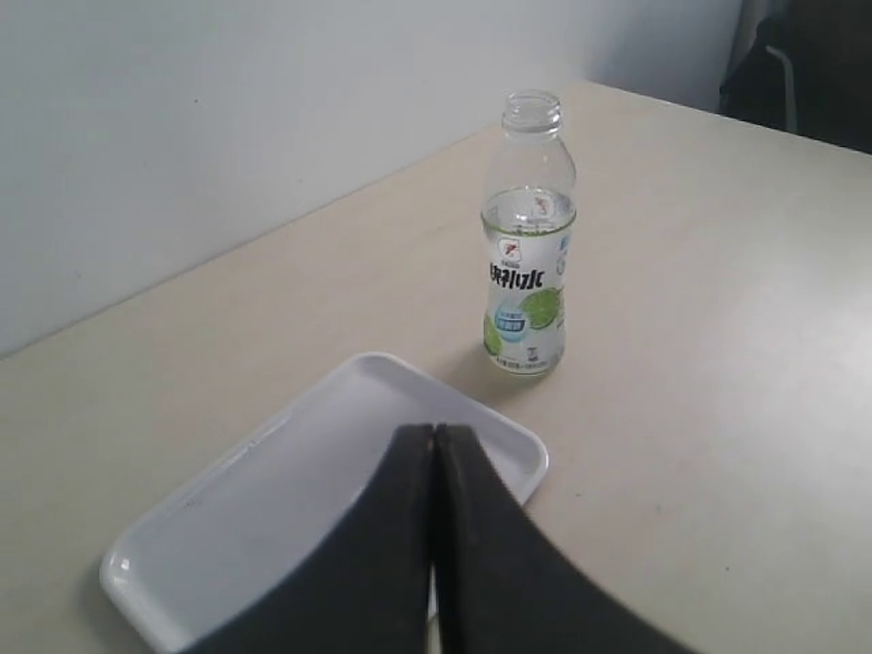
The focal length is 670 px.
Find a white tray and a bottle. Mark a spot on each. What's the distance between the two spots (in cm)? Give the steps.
White tray: pixel (232, 532), depth ≈ 44.9 cm
Bottle: pixel (527, 214), depth ≈ 45.3 cm
Offset across the image ≈ 29.0 cm
Depth offset = 45.3 - 44.9 = 0.4 cm
Straight-line distance = √(offset across the image² + depth offset²) = √(29.0² + 0.4²) = 29.0 cm
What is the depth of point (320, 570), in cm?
7.3
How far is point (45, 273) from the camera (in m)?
0.596
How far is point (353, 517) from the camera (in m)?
0.085
